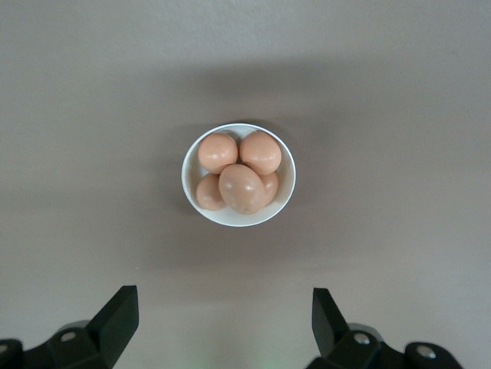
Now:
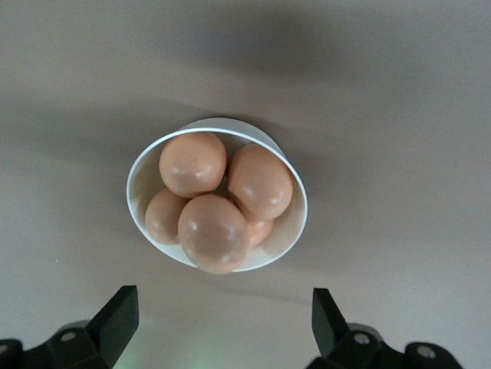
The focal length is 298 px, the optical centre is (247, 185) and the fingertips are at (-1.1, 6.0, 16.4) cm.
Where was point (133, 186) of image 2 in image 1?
[186, 177]
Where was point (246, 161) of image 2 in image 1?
[249, 141]
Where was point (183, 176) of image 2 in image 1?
[214, 158]
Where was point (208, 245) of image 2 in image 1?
[241, 195]
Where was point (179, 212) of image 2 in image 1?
[217, 183]
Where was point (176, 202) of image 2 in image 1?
[214, 179]
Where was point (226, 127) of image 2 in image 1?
[233, 125]
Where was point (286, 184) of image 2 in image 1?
[275, 147]
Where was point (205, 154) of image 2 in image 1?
[224, 143]
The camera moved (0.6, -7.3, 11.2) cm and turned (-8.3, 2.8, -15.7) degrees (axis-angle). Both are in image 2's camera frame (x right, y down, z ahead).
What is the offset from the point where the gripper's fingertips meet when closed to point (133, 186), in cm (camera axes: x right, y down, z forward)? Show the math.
Match in image 1: (186, 177)
Lens distortion: small
Corrected for the turn = (186, 177) rotated by (8.3, -2.8, 15.7) degrees = (180, 115)
Disparity in y = 115 - 186 = -71 px
Pixels from centre = 115 - 185 = -70 px
Depth = (focal length · move down - pixels from centre · move ahead) / disparity = (298 · (-7.3) - (-70) · 11.2) / (-71) = (-2175.4 - (-784)) / (-71) = -1391.4 / (-71) = 19.6 cm
Right of the camera = (x - centre x) · depth / focal length = (133 - 247) · 19.6 / 298 = -7.5 cm
Down from the camera = (y - centre y) · depth / focal length = (186 - 185) · 19.6 / 298 = 0.1 cm
From the fingertips = (right, down, depth) - fingertips = (-7.5, 0.1, 19.6) - (-1.1, 6.0, 16.4) = (-6.4, -5.9, 3.2) cm
Between the fingers? no
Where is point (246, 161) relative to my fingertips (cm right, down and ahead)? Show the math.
Match in image 1: (249, 141)
Lens distortion: small
Corrected for the turn = (249, 141) rotated by (8.3, -2.8, 15.7) degrees = (253, 96)
Disparity in y = 96 - 161 = -65 px
Pixels from centre = 96 - 185 = -89 px
Depth = (focal length · move down - pixels from centre · move ahead) / disparity = (298 · (-7.3) - (-89) · 11.2) / (-65) = (-2175.4 - (-996.8)) / (-65) = -1178.6 / (-65) = 18.1 cm
Right of the camera = (x - centre x) · depth / focal length = (246 - 247) · 18.1 / 298 = -0.1 cm
Down from the camera = (y - centre y) · depth / focal length = (161 - 185) · 18.1 / 298 = -1.5 cm
From the fingertips = (right, down, depth) - fingertips = (-0.1, -1.5, 18.1) - (-1.1, 6.0, 16.4) = (1.0, -7.5, 1.7) cm
Between the fingers? no
